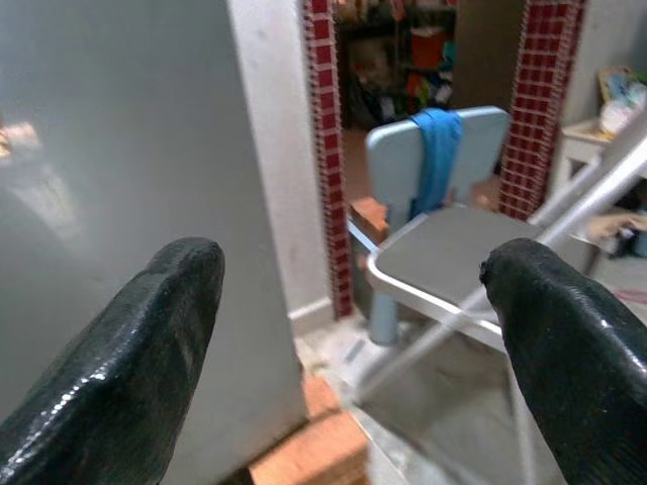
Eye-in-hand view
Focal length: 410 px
d(point <254, 203>, the red brick pillar near <329, 152>):
0.53 m.
depth to the red brick pillar near <329, 152>:
1.01 m.
nearest to cam (point <423, 158>|point <67, 53>):
Point <67, 53>.
viewer distance to point <191, 270>:
0.08 m.
point <329, 168> depth value:
1.03 m.
point <347, 464> camera depth:
0.75 m.
range to point <254, 203>:
0.52 m.
